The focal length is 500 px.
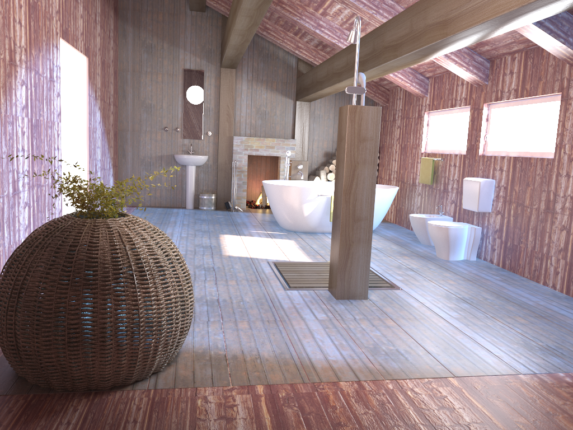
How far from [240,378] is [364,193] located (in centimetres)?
181

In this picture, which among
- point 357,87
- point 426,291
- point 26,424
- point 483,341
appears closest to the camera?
point 26,424

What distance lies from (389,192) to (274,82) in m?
3.35

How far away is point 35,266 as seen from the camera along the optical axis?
2.20 meters

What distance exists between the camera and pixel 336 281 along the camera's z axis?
385 centimetres

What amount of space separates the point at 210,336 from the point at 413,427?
1346 millimetres

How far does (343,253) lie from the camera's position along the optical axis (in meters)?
3.79

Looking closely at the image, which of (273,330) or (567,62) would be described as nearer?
(273,330)

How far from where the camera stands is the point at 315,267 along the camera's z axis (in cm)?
479

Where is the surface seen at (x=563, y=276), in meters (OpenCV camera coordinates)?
(2.42, 0.54, 4.33)

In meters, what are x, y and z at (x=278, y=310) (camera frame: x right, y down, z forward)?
(-0.06, 0.68, 3.52)

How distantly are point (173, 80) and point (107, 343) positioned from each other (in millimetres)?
7127

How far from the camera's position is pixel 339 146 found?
3.83 meters

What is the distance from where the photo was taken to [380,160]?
29.1ft

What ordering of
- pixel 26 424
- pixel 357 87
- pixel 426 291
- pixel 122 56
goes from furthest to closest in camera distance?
pixel 122 56
pixel 426 291
pixel 357 87
pixel 26 424

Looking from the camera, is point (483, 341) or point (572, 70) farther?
point (572, 70)

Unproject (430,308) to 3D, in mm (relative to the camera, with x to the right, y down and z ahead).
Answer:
(1085, 702, 3738)

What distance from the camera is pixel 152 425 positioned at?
2021mm

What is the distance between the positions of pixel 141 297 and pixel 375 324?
1.69 m

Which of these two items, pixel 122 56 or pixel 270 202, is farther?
pixel 122 56

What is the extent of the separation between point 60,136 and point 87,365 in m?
3.61

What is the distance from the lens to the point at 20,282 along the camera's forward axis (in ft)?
7.18

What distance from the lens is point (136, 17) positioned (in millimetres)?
8337
